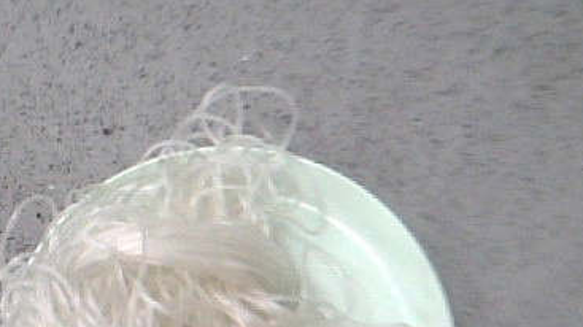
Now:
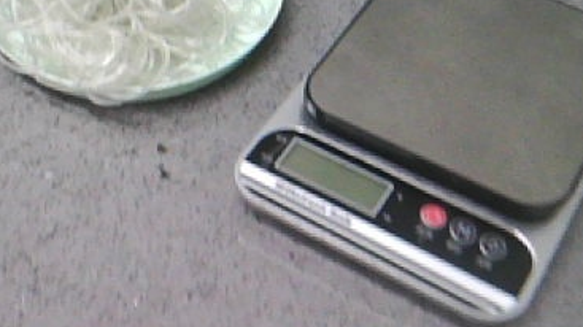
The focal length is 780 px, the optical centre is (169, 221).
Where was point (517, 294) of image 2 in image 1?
out of view
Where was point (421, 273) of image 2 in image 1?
out of view
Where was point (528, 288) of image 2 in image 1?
out of view
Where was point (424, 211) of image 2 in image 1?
out of view
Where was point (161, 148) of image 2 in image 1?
out of view
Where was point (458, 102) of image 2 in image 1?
out of view
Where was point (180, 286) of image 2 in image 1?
out of view
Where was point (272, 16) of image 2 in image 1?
out of view
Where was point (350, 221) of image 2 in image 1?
out of view
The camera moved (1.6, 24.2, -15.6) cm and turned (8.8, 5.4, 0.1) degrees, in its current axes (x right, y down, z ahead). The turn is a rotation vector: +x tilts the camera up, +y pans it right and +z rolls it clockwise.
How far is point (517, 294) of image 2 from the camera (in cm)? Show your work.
Same point in image 1: out of view, so can't triangulate
Estimated depth: about 34.5 cm
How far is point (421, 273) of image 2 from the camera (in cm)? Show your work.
Same point in image 1: out of view, so can't triangulate
Estimated depth: about 35.3 cm
